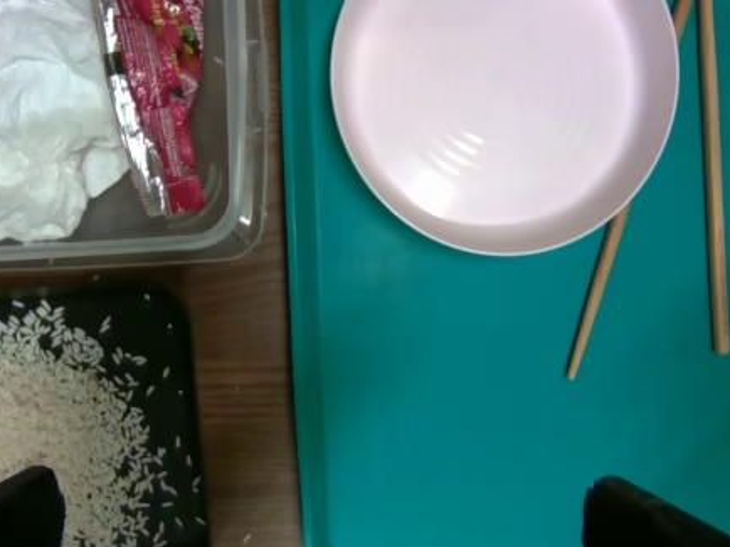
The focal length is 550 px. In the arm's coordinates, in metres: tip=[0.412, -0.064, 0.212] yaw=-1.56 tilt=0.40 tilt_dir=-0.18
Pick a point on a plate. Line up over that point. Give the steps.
Plate: pixel (505, 95)
Spot straight below the gripper: (295, 344)
Error right in the picture ≈ 0.116 m
Error up in the picture ≈ 0.138 m
Picture right, in the arm's axes = (cos(yaw), sin(yaw)) = (cos(-1.56), sin(-1.56)) = (0.011, -1.000)
Picture up, in the arm's axes = (-sin(yaw), cos(yaw)) = (1.000, 0.011)
Move = error right * picture right + error up * picture up = 0.116 * (0.011, -1.000) + 0.138 * (1.000, 0.011) = (0.139, -0.114) m
Goal = tip + move = (0.412, -0.064) + (0.139, -0.114) = (0.551, -0.178) m
Length of the move = sqrt(0.139^2 + (-0.114)^2) = 0.180 m
Lined up before the move (within 0.02 m)? 0.180 >= 0.02, so no
